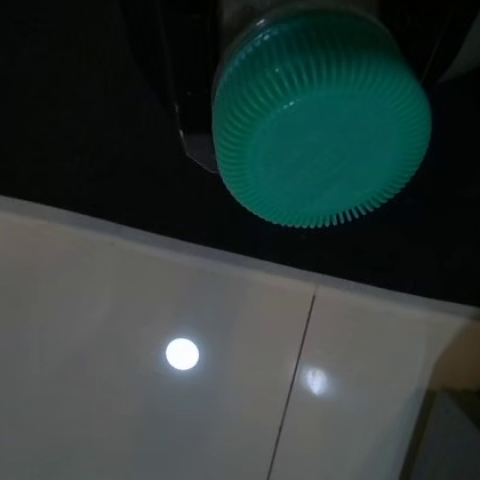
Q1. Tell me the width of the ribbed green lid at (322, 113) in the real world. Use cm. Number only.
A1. 3

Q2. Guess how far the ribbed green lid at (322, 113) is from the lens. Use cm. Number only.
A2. 6

